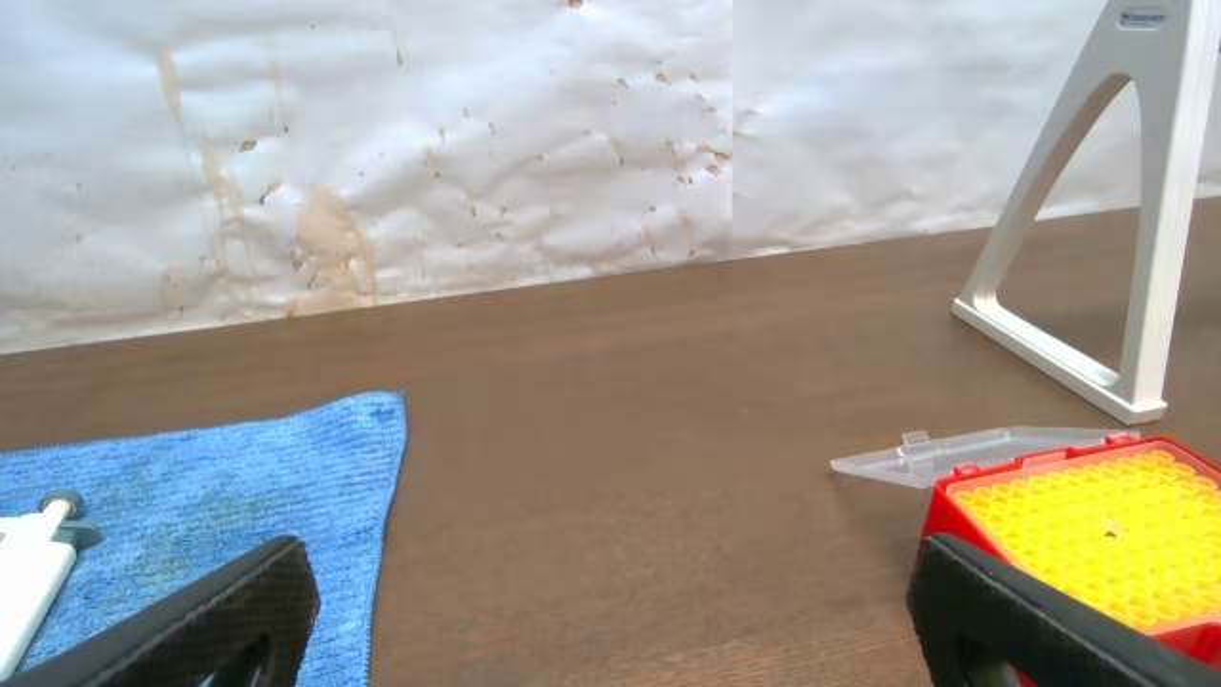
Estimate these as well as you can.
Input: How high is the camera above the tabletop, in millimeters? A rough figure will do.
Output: 254
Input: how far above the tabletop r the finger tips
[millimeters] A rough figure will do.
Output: 174
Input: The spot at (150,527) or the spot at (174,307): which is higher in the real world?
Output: spot at (174,307)
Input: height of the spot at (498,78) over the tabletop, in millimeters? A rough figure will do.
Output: 189
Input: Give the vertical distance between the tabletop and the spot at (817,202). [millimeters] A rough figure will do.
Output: 47
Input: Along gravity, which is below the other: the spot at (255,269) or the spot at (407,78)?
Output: spot at (255,269)
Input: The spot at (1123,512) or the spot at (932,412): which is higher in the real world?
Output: spot at (1123,512)
